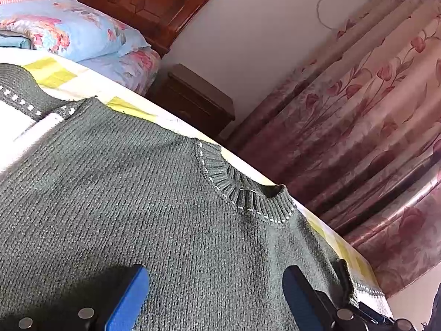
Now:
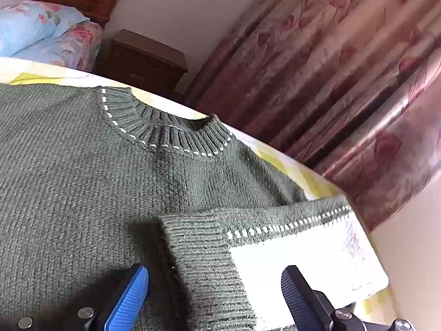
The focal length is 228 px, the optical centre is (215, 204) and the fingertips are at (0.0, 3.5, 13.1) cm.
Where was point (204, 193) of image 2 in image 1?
[276, 256]
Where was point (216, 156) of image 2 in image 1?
[283, 224]
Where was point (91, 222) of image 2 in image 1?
[201, 270]
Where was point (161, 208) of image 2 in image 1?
[249, 265]
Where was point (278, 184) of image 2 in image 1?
[324, 253]
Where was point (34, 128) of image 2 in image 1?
[144, 167]
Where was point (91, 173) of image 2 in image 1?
[197, 225]
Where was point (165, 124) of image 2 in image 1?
[248, 188]
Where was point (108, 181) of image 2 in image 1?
[211, 235]
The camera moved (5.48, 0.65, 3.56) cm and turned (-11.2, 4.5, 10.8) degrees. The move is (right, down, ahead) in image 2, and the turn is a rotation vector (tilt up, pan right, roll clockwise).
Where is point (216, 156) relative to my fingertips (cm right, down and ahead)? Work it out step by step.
Match in image 1: (283, 224)
Lens distortion: small
Corrected for the turn = (283, 224) rotated by (11.2, -4.5, -10.8) degrees = (263, 168)
Shift in x = 263 − 216 = 47 px
Pixels from centre = 263 − 215 = 48 px
Depth = (focal length × move right − pixels from centre × move ahead) ÷ shift = (228 × 5.48 − 48 × 3.56) ÷ 47 = (1249.44 − 170.88) ÷ 47 = 1078.56 ÷ 47 = 22.9 cm
Right of the camera ≈ 0.1 cm
Down from the camera ≈ -5.0 cm
Offset = (right, down, depth) − fingertips = (0.1, -5.0, 22.9) − (0.0, 3.5, 13.1) = (0.1, -8.5, 9.8) cm
Would closing now pinch that exact spot? no
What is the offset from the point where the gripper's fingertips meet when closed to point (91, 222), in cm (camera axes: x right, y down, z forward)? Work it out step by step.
Match in image 1: (201, 270)
Lens distortion: too large to triangulate
Depth by eye ≈ 11.4 cm
Right of the camera ≈ -7.0 cm
Down from the camera ≈ 1.0 cm
Offset = (right, down, depth) − fingertips = (-7.0, 1.0, 11.4) − (0.0, 3.5, 13.1) = (-7.0, -2.5, -1.7) cm
Would closing now pinch that exact spot? no
